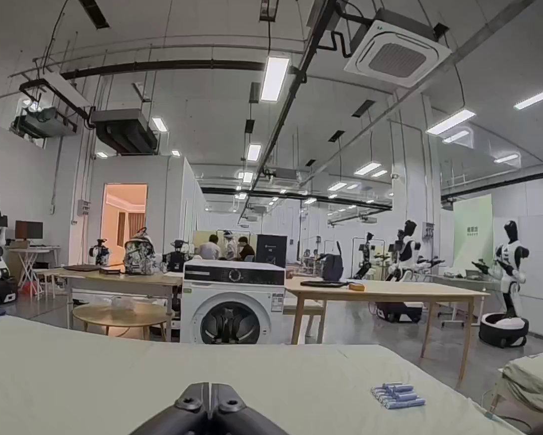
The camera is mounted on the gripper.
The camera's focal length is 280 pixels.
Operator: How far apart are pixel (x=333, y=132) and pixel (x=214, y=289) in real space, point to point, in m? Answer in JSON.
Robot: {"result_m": 9.30}
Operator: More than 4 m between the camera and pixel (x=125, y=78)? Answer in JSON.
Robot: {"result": true}
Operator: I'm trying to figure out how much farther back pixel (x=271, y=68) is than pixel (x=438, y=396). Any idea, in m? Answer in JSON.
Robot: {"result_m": 3.05}
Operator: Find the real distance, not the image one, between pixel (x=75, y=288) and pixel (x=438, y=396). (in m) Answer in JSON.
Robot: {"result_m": 1.98}
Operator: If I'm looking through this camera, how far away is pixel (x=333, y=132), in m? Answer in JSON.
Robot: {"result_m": 9.80}
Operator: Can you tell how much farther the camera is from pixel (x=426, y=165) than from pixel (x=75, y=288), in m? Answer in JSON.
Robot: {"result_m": 5.11}
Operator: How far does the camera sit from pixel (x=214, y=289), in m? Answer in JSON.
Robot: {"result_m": 1.53}
